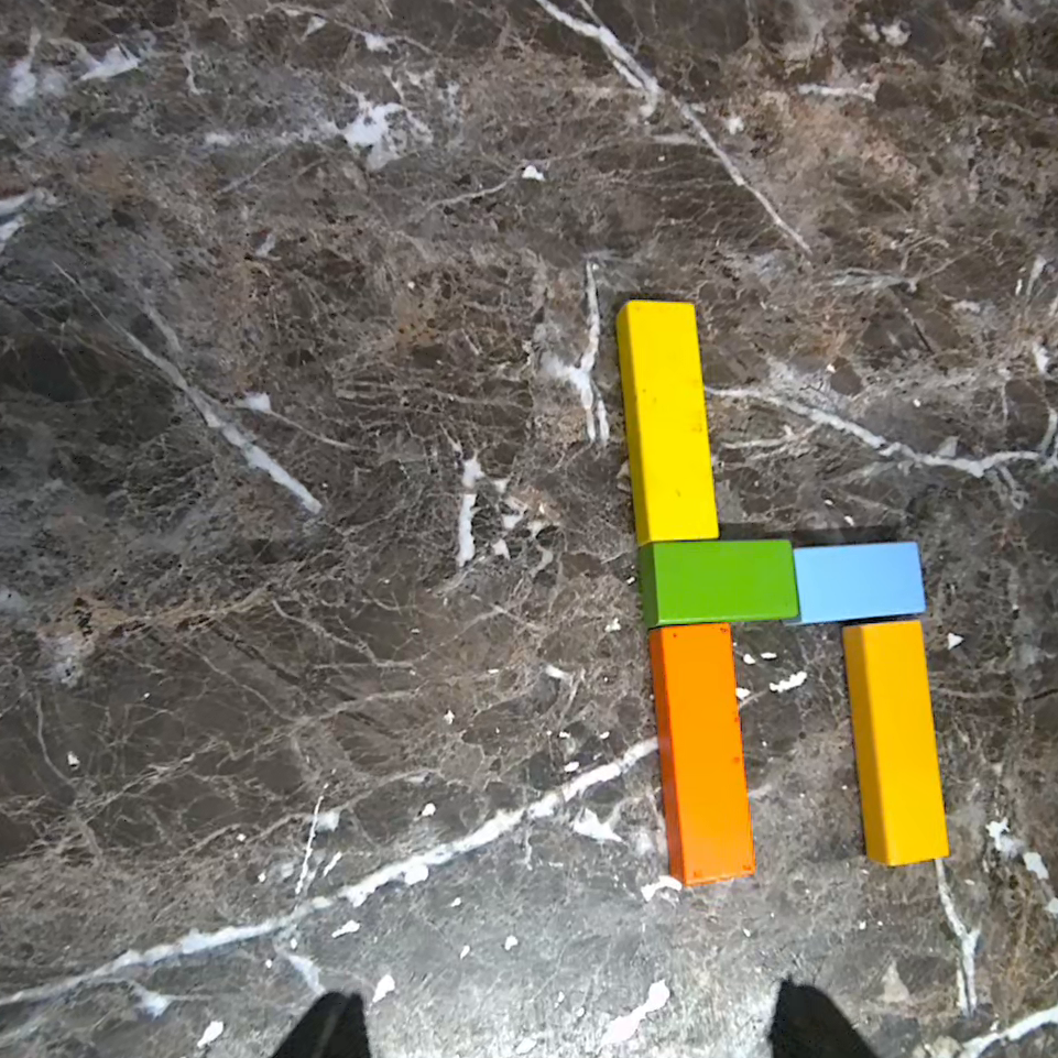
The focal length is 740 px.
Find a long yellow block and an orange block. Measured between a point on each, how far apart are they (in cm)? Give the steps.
Long yellow block: pixel (661, 347), depth ≈ 29.3 cm
Orange block: pixel (690, 650), depth ≈ 28.1 cm
Difference in the image plane ≈ 11.1 cm
Depth difference = 29.3 − 28.1 = 1.2 cm
Total distance = √(difference in the image plane² + depth difference²) = √(11.1² + 1.2²) = 11.2 cm
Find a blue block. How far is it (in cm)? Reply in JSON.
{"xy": [852, 585], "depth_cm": 30.2}
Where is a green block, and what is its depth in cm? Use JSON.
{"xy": [705, 580], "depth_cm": 28.5}
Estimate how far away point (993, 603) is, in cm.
33.7
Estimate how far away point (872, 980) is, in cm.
30.1
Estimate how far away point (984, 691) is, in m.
0.331
